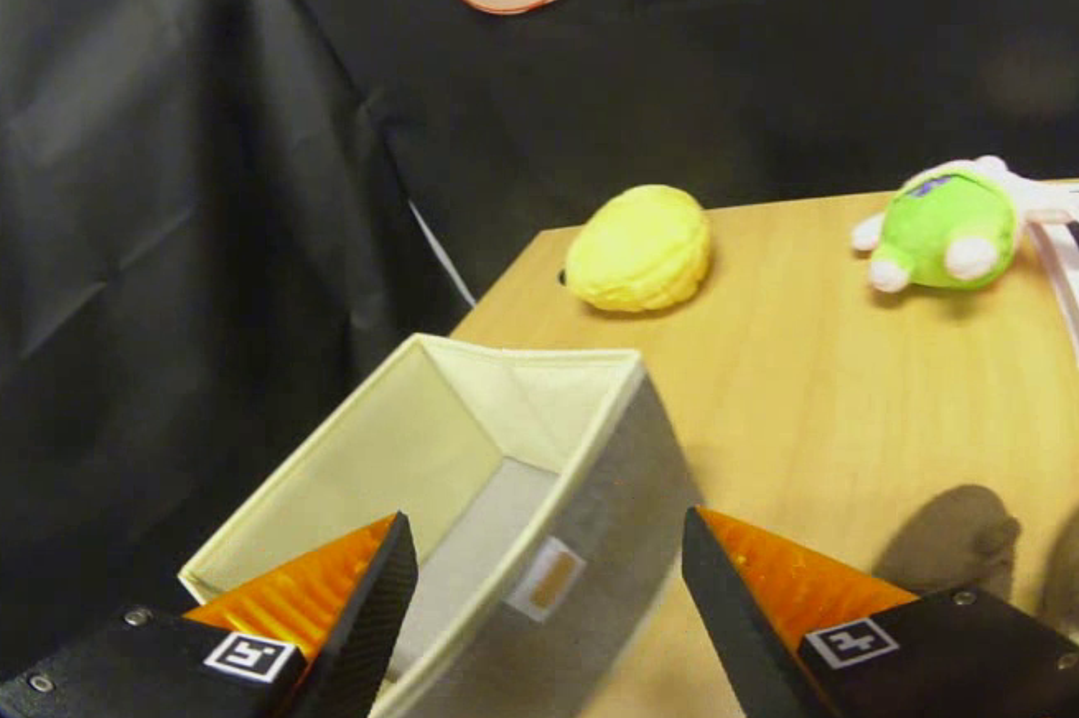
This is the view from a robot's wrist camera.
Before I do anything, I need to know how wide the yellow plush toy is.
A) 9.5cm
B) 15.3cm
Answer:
B)
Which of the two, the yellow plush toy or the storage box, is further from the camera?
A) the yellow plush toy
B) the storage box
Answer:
A)
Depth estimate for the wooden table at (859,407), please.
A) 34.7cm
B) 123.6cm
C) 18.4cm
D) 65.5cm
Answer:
A)
